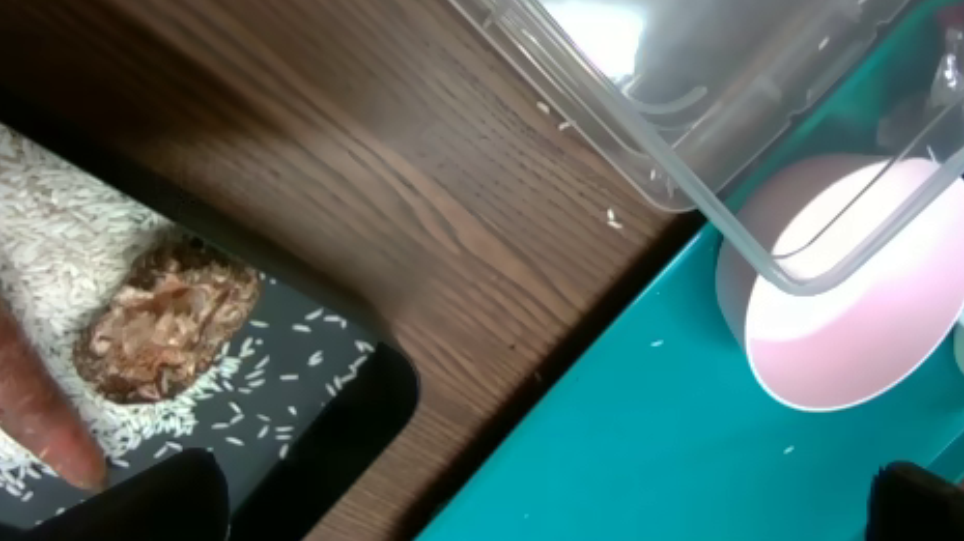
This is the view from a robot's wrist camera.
Which is further off, the teal tray located at (660,504) or the black tray located at (287,492)? The teal tray.
How far from the camera would you say the brown chunk located at (177,311) is? 21.8 centimetres.
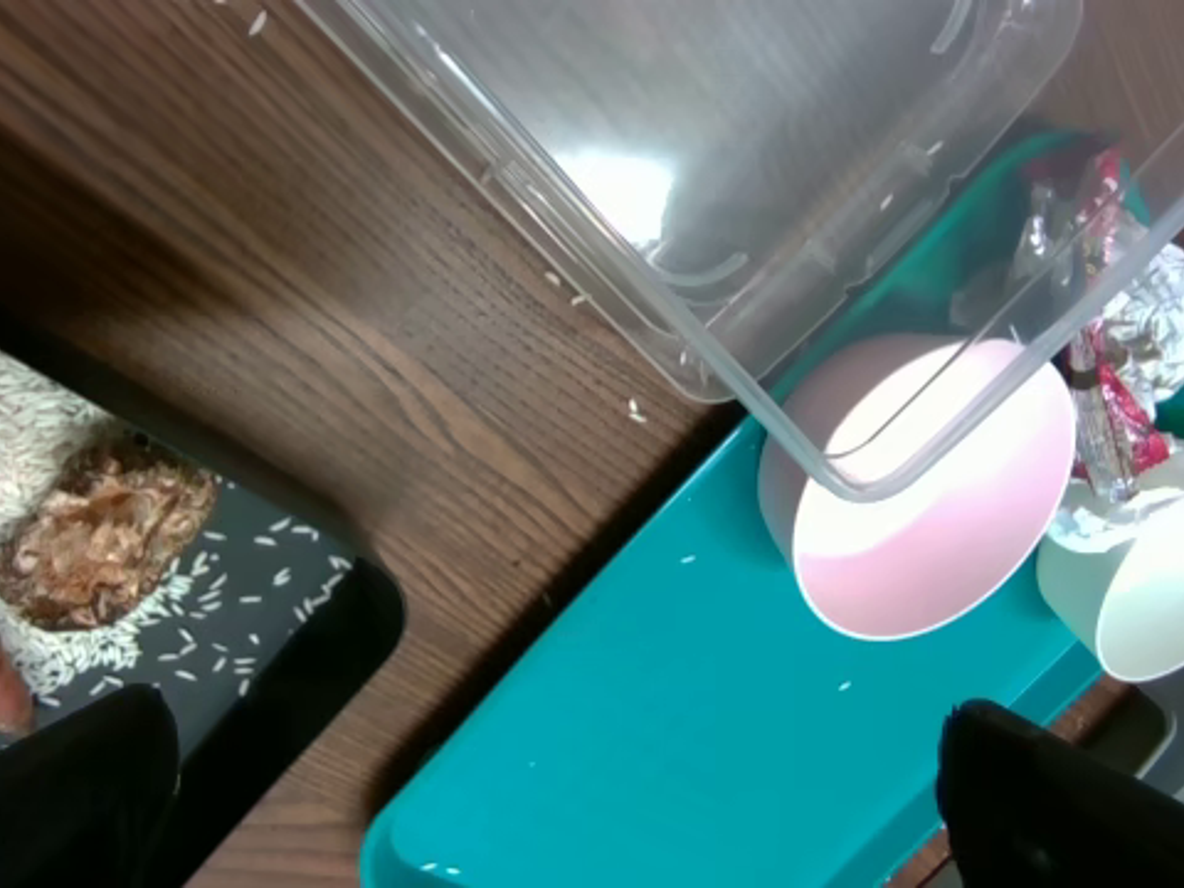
Which is further off, the teal tray located at (691,751) or the brown chunk located at (117,521)? The teal tray.
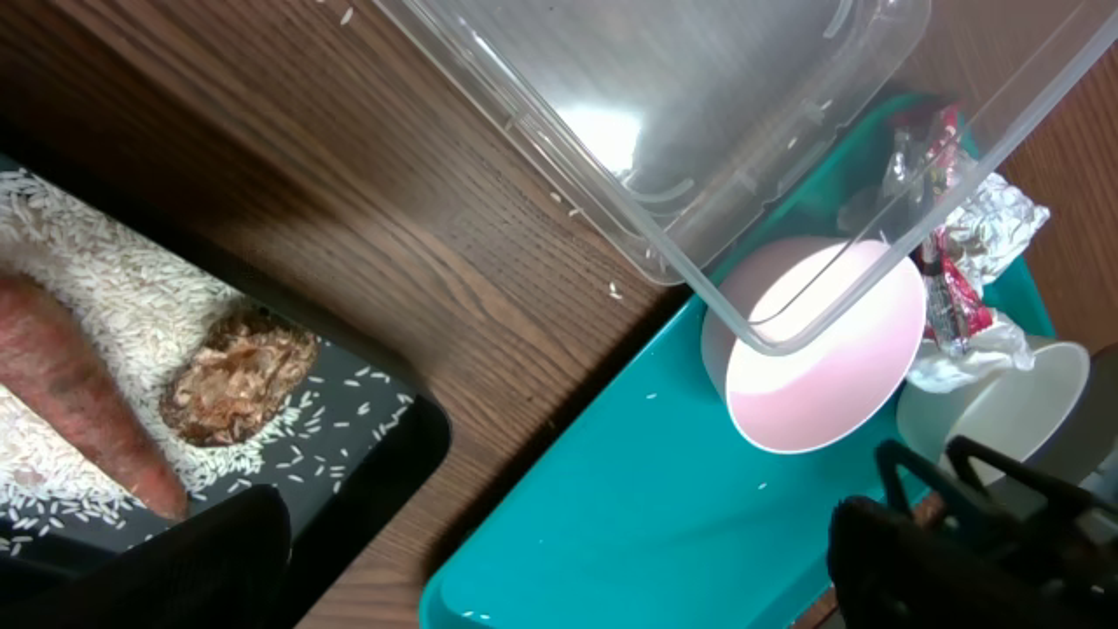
Which is further off, the teal tray located at (654,532) or the brown chunk located at (254,359)? The teal tray.
